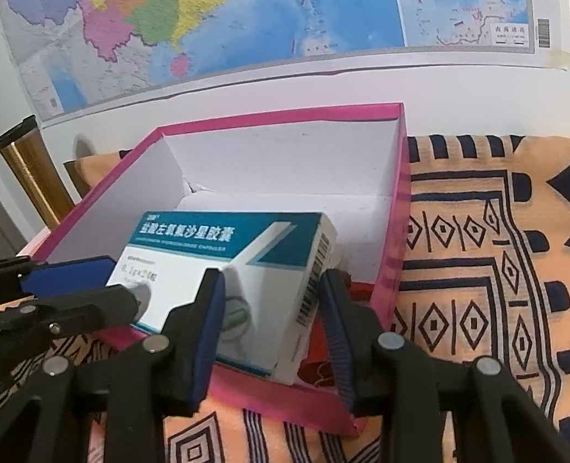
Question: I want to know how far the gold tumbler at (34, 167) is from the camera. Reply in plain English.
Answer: The camera sees the gold tumbler at (34, 167) at a depth of 422mm.

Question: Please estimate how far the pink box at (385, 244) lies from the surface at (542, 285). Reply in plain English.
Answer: Measured in 3D, the distance from the pink box at (385, 244) to the surface at (542, 285) is 177mm.

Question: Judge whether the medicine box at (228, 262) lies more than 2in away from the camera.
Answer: Yes.

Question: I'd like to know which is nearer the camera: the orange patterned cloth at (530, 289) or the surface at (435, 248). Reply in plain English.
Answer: Looking at the orange patterned cloth at (530, 289) and the surface at (435, 248), what sits nearer the lens is the orange patterned cloth at (530, 289).

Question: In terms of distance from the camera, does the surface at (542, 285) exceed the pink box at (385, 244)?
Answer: Yes.

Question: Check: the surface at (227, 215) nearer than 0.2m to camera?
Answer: Yes.

